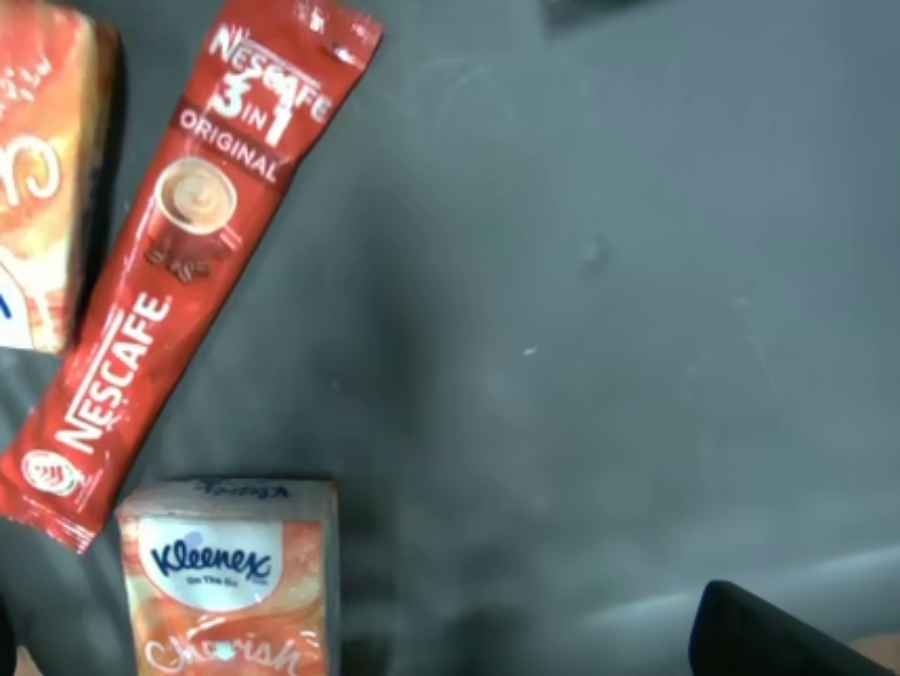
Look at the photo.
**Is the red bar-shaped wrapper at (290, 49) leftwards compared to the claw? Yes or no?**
yes

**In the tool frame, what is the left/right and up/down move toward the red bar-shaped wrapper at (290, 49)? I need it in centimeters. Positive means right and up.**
(-1.3, 7.2)

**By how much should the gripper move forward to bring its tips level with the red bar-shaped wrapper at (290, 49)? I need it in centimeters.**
9.5

